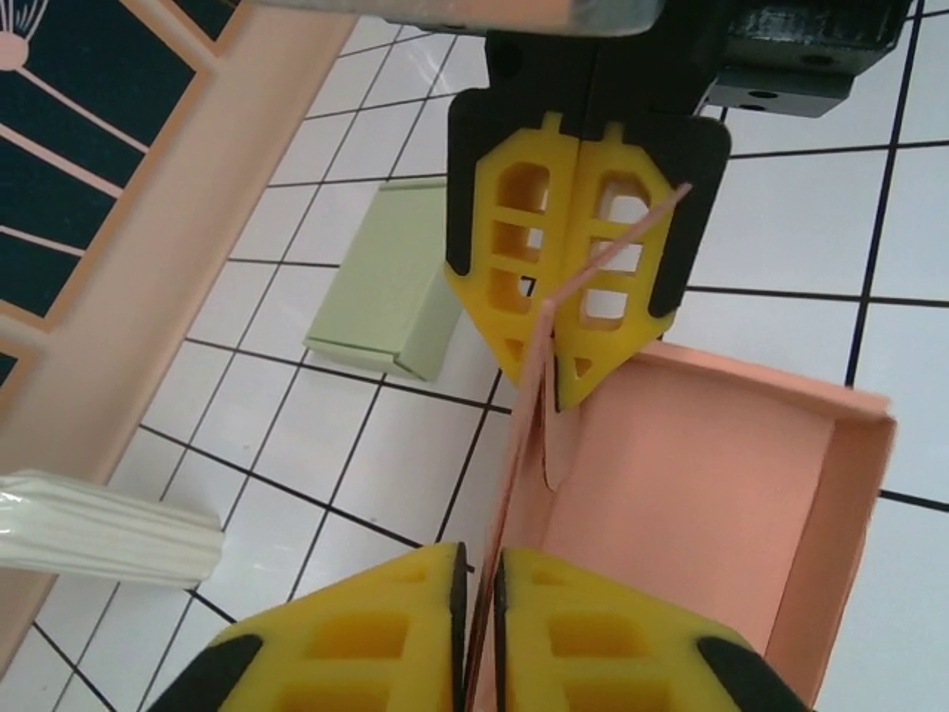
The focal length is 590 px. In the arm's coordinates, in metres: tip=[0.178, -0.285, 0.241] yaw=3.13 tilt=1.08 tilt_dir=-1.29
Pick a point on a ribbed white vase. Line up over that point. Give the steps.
Ribbed white vase: at (104, 527)
Where the gripper would land: (716, 661)
Offset right in the image ≈ -0.354 m
Offset up in the image ≈ 0.084 m
Image right, in the arm's axes = (cos(yaw), sin(yaw)) = (cos(3.13), sin(3.13)) = (-1.000, 0.012)
Image up, in the arm's axes = (-sin(yaw), cos(yaw)) = (-0.012, -1.000)
Move = offset right * image right + offset up * image up = -0.354 * (-1.000, 0.012) + 0.084 * (-0.012, -1.000) = (0.353, -0.088) m
Goal = tip + move = (0.178, -0.285) + (0.353, -0.088) = (0.531, -0.373) m
Length of the move = sqrt(0.353^2 + (-0.088)^2) = 0.364 m
Already lined up (within 0.02 m)? 0.364 >= 0.02, so no
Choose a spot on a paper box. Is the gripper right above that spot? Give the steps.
Paper box: at (712, 490)
Where the gripper would land: (716, 661)
Offset right in the image ≈ 0.022 m
Offset up in the image ≈ 0.053 m
Image right, in the arm's axes = (cos(yaw), sin(yaw)) = (cos(3.13), sin(3.13)) = (-1.000, 0.012)
Image up, in the arm's axes = (-sin(yaw), cos(yaw)) = (-0.012, -1.000)
Move = offset right * image right + offset up * image up = 0.022 * (-1.000, 0.012) + 0.053 * (-0.012, -1.000) = (-0.023, -0.053) m
Goal = tip + move = (0.178, -0.285) + (-0.023, -0.053) = (0.155, -0.338) m
Length of the move = sqrt((-0.023)^2 + (-0.053)^2) = 0.058 m
Lined up (within 0.02 m)? 0.058 >= 0.02, so no
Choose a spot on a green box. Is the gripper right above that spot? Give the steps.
Green box: at (389, 282)
Where the gripper would land: (716, 661)
Offset right in the image ≈ -0.172 m
Offset up in the image ≈ 0.253 m
Image right, in the arm's axes = (cos(yaw), sin(yaw)) = (cos(3.13), sin(3.13)) = (-1.000, 0.012)
Image up, in the arm's axes = (-sin(yaw), cos(yaw)) = (-0.012, -1.000)
Move = offset right * image right + offset up * image up = -0.172 * (-1.000, 0.012) + 0.253 * (-0.012, -1.000) = (0.169, -0.255) m
Goal = tip + move = (0.178, -0.285) + (0.169, -0.255) = (0.347, -0.540) m
Length of the move = sqrt(0.169^2 + (-0.255)^2) = 0.306 m
Lined up (within 0.02 m)? 0.306 >= 0.02, so no
